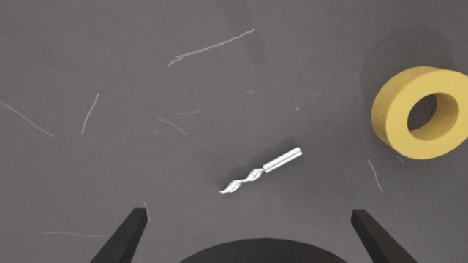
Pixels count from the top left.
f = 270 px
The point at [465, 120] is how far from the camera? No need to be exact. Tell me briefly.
It's about 0.17 m away.
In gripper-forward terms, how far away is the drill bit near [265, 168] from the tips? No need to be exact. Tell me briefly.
That'd be 0.05 m.
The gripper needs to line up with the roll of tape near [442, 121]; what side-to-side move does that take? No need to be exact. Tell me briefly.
For the roll of tape near [442, 121]: 0.13 m to the right.
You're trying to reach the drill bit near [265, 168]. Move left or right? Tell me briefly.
Right.
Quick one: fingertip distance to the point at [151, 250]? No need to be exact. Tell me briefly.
0.13 m in a straight line.
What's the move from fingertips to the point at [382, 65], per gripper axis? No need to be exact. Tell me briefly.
0.09 m to the right, 0.07 m up and 0.06 m forward, gripper frame.
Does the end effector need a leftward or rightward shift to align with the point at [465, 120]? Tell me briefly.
Right, judging by the image.
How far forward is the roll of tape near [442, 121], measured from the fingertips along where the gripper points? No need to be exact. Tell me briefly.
Around 0.05 m forward.
